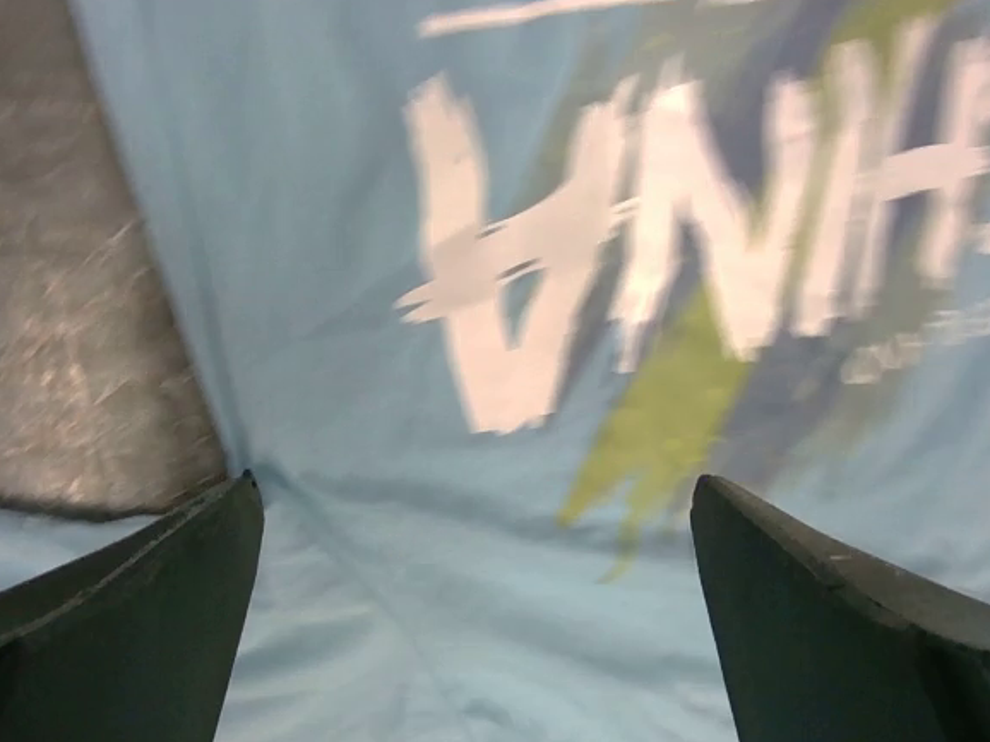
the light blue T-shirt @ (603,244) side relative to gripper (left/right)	right
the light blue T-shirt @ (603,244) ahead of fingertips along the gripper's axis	12.8 cm
